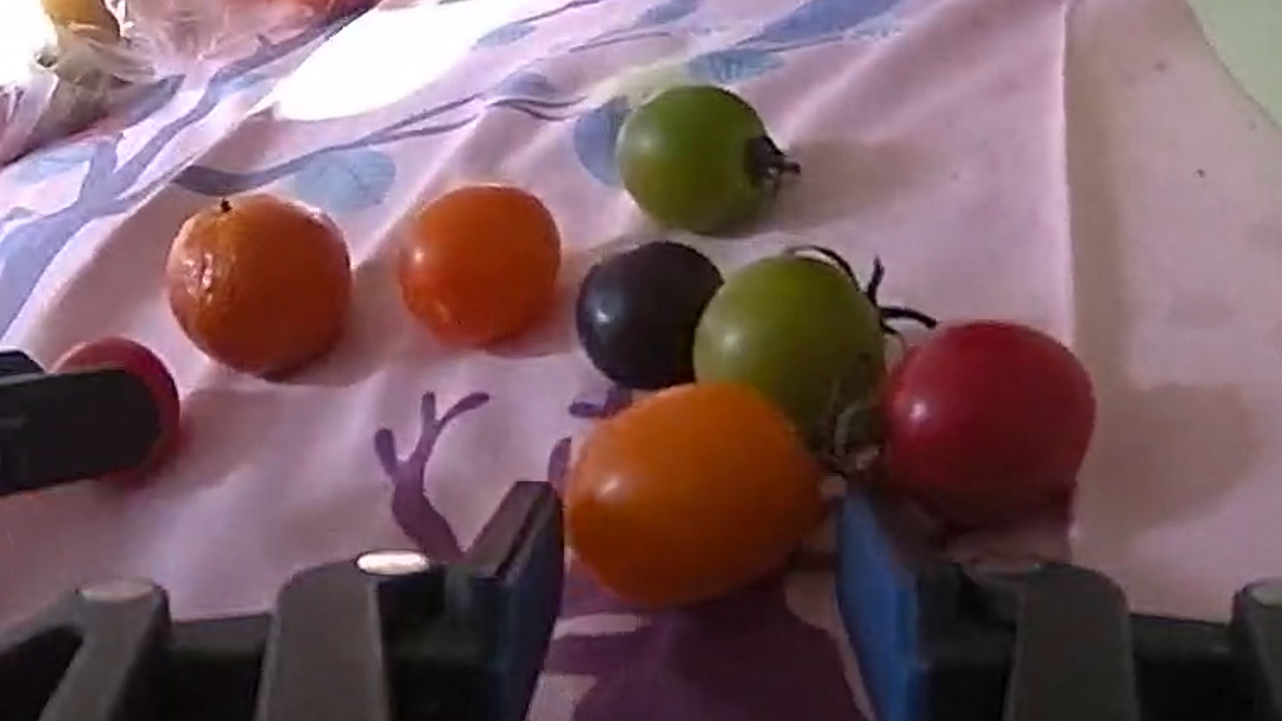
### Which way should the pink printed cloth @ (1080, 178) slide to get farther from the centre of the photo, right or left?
right

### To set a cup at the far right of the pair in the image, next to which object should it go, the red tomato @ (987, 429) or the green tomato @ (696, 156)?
the red tomato

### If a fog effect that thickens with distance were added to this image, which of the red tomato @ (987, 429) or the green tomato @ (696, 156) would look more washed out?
the green tomato

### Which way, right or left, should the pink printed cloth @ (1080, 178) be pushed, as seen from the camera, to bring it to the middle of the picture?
left

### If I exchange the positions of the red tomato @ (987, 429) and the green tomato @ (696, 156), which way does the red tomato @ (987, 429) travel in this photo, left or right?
left

